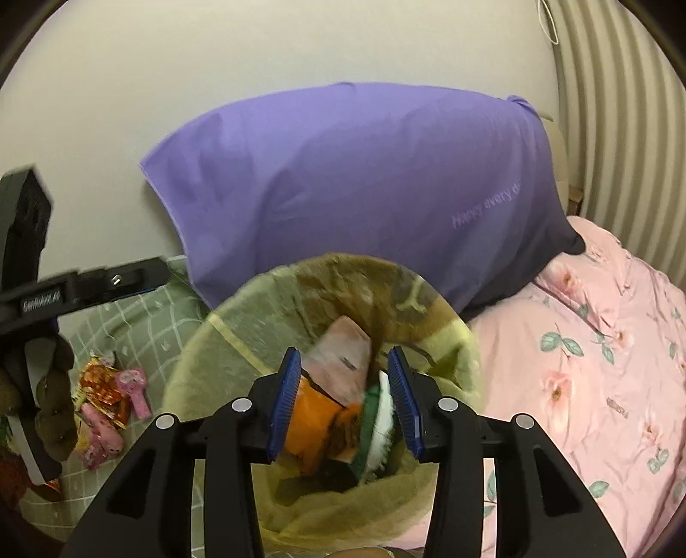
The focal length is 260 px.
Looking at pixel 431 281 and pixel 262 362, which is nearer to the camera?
pixel 262 362

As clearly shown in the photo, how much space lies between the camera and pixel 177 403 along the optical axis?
0.156 metres

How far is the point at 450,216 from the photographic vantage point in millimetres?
452

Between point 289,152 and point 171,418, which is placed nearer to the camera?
point 171,418

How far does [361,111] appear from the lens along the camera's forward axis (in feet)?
1.089

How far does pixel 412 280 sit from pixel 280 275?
11.7 cm

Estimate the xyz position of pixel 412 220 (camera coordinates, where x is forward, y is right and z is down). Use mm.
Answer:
(407, 111, -109)

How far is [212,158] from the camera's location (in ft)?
0.942

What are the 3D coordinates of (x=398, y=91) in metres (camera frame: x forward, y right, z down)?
(0.381, 0.100, -0.363)

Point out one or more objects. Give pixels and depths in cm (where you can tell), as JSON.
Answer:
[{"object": "orange snack wrapper", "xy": [309, 425], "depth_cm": 15.9}, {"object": "pink toy", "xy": [106, 432]}, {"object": "purple pillow", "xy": [365, 180], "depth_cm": 34.3}, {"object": "yellow-green bag", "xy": [202, 356], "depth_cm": 19.6}, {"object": "pink floral quilt", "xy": [600, 365]}]

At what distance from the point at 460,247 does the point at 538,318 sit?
0.256m

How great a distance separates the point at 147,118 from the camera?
25.3 cm

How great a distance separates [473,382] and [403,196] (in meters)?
0.325

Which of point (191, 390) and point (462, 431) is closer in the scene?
point (462, 431)

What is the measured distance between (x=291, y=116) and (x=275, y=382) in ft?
1.142

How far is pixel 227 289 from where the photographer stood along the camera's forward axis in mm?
310

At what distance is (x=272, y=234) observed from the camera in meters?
0.311

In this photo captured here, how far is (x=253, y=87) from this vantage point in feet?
1.045
